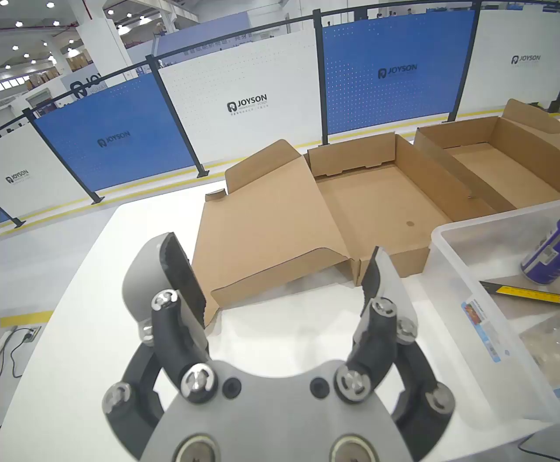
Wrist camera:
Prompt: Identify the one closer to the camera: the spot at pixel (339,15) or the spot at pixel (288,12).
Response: The spot at pixel (339,15).

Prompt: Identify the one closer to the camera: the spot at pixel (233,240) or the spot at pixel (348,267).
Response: The spot at pixel (348,267).

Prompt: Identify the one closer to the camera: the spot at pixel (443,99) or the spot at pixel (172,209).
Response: The spot at pixel (172,209).

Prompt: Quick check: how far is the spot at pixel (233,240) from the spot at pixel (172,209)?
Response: 26.0 centimeters.

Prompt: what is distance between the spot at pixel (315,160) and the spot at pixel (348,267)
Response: 27.6 centimeters.

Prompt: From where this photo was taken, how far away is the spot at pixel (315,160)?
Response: 48.7 centimeters.

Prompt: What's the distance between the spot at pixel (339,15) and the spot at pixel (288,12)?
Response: 60.7 centimeters.

